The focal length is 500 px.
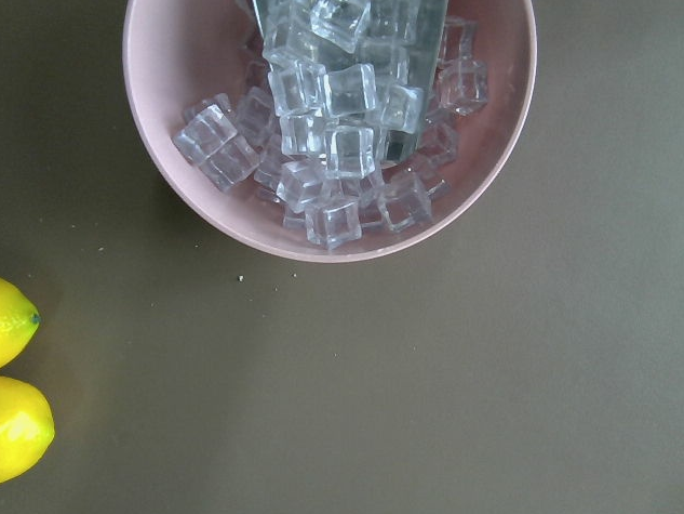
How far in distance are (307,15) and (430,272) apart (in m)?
0.180

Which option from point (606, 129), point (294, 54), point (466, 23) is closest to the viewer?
point (294, 54)

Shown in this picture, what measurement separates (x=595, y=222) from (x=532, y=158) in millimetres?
61

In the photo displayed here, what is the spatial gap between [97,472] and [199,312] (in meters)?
0.138

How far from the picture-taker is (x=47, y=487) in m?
0.357

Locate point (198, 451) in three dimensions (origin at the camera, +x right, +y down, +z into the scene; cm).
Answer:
(-10.2, 13.8, 35.3)

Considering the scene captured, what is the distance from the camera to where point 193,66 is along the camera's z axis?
0.950 ft

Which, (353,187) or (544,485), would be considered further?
(544,485)

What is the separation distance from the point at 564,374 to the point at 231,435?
236mm

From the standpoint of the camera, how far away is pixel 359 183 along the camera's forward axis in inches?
10.48

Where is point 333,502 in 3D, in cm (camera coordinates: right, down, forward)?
(-0.6, 17.4, 35.4)

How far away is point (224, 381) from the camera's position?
350 millimetres

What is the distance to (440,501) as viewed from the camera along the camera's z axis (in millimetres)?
352

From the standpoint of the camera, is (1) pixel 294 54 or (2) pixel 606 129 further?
(2) pixel 606 129

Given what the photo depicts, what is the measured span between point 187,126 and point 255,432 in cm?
21.2

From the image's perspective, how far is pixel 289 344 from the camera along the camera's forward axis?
34.8cm

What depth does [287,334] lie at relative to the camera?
13.68 inches

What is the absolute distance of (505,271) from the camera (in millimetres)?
342

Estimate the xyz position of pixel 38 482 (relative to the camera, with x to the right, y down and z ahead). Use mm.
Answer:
(-218, 161, 357)

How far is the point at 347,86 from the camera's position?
0.247 meters

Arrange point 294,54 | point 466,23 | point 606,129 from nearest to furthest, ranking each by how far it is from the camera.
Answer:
point 294,54
point 466,23
point 606,129

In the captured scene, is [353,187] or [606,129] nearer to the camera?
[353,187]

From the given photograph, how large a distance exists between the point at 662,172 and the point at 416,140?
19.6cm
